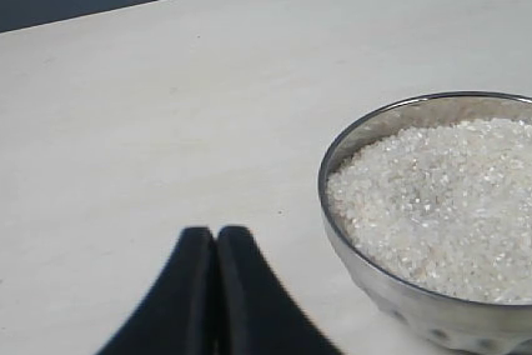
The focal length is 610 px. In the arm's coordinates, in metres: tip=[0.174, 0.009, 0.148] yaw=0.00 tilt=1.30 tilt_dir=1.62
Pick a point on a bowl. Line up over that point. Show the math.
Bowl: at (460, 306)
Going straight down, the gripper lands: below the picture
Offset right in the picture ≈ 0.075 m
Offset up in the picture ≈ 0.062 m
Picture right, in the arm's axes = (cos(yaw), sin(yaw)) = (cos(0.00), sin(0.00)) = (1.000, 0.000)
Picture up, in the arm's axes = (-sin(yaw), cos(yaw)) = (0.000, 1.000)
Move = offset right × picture right + offset up × picture up = 0.075 × (1.000, 0.000) + 0.062 × (0.000, 1.000) = (0.075, 0.062) m
Target = tip + move = (0.174, 0.009) + (0.075, 0.062) = (0.249, 0.071) m
Distance to move = √(0.075² + 0.062²) = 0.097 m
Lined up already (within 0.02 m)? 0.097 ≥ 0.02, so no
